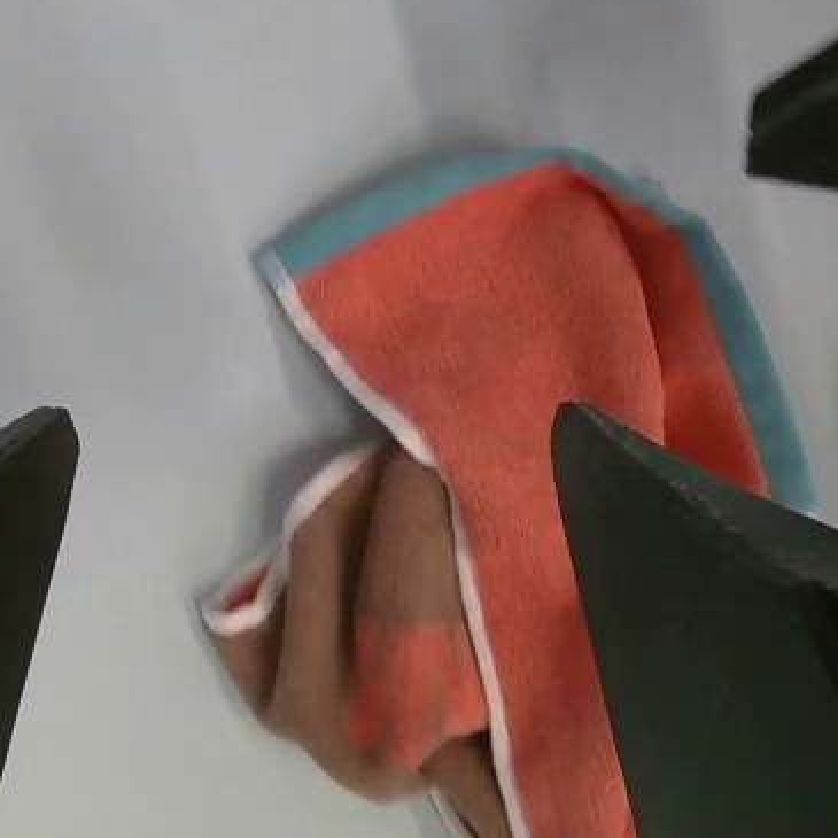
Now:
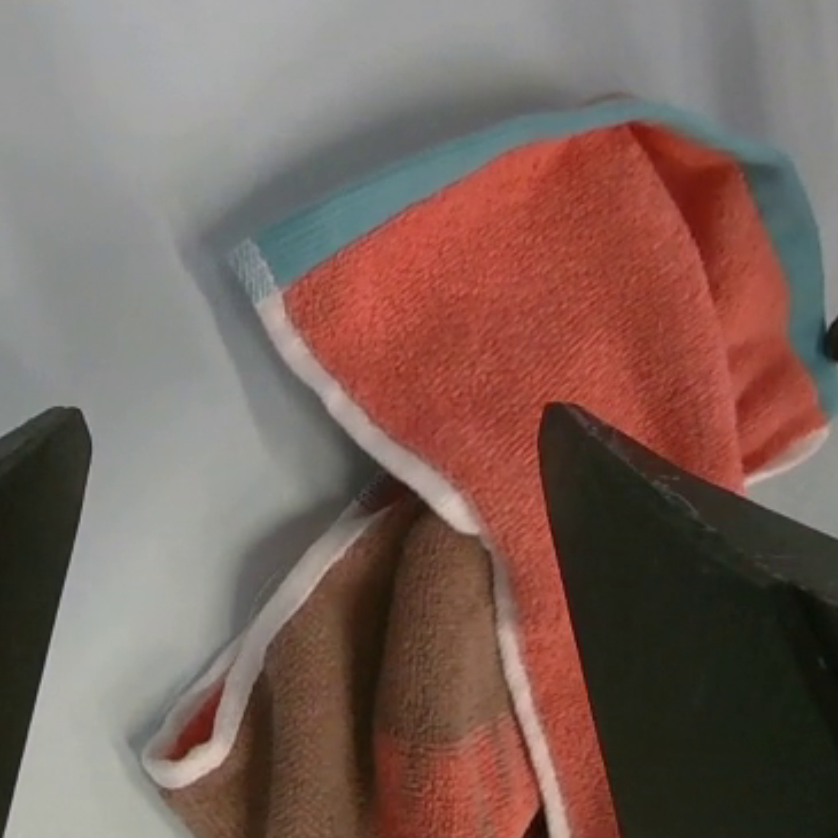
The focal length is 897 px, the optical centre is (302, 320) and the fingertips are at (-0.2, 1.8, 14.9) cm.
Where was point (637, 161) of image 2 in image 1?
[588, 211]
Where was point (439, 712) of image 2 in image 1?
[404, 603]
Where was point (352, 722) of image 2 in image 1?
[339, 608]
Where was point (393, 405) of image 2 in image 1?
[377, 368]
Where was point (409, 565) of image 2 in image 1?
[386, 490]
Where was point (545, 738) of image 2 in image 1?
[492, 653]
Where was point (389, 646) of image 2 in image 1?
[368, 552]
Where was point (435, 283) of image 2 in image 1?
[419, 288]
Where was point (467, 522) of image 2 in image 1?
[428, 457]
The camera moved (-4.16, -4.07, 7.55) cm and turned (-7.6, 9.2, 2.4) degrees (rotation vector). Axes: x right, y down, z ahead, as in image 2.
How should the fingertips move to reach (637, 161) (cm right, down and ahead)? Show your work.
In image 1: (588, 211)
Lens distortion: small
Corrected for the turn = (588, 211) rotated by (7.6, -9.2, -2.4) degrees = (434, 85)
Disparity in x = 434 - 637 = -203 px
Pixels from centre = 434 - 302 = 132 px
Depth = (focal length * move right - pixels from centre * move ahead) / disparity = (897 * (-4.16) - 132 * 7.55) / (-203) = (-3731.52 - 996.6) / (-203) = -4728.12 / (-203) = 23.3 cm
Right of the camera = (x - centre x) * depth / focal length = (637 - 302) * 23.3 / 897 = 8.7 cm
Down from the camera = (y - centre y) * depth / focal length = (161 - 320) * 23.3 / 897 = -4.1 cm
From the fingertips = (right, down, depth) - fingertips = (8.7, -4.1, 23.3) - (-0.2, 1.8, 14.9) = (8.9, -5.9, 8.4) cm
Between the fingers? no
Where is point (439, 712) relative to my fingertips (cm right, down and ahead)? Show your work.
In image 1: (404, 603)
Lens distortion: small
Corrected for the turn = (404, 603) rotated by (7.6, -9.2, -2.4) degrees = (267, 474)
Disparity in y = 474 - 712 = -238 px
Pixels from centre = 474 - 320 = 154 px
Depth = (focal length * move down - pixels from centre * move ahead) / disparity = (897 * (-4.07) - 154 * 7.55) / (-238) = (-3650.79 - 1162.7) / (-238) = -4813.49 / (-238) = 20.2 cm
Right of the camera = (x - centre x) * depth / focal length = (439 - 302) * 20.2 / 897 = 3.1 cm
Down from the camera = (y - centre y) * depth / focal length = (712 - 320) * 20.2 / 897 = 8.8 cm
From the fingertips = (right, down, depth) - fingertips = (3.1, 8.8, 20.2) - (-0.2, 1.8, 14.9) = (3.3, 7.0, 5.3) cm
Between the fingers? no
